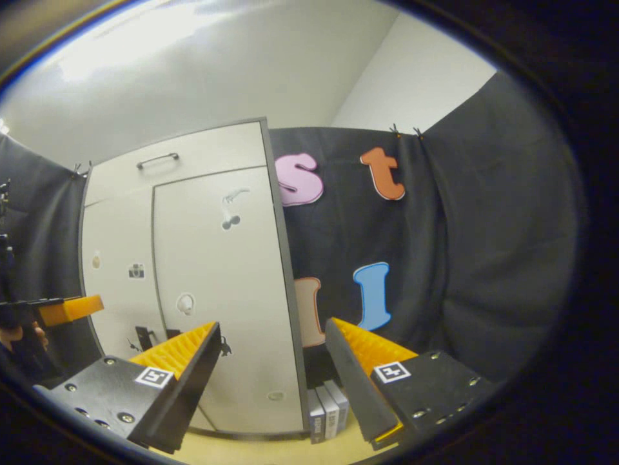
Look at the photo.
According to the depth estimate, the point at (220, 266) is 34.6 centimetres from the camera.
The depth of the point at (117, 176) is 34.4 centimetres.
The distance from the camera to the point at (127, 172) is 35.2 centimetres.
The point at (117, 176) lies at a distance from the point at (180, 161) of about 20.3 centimetres.
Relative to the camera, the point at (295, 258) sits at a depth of 70.3 centimetres.
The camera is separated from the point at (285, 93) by 180.0 centimetres.
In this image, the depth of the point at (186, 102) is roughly 140.0 centimetres.
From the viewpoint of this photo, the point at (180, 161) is 38.3 centimetres away.
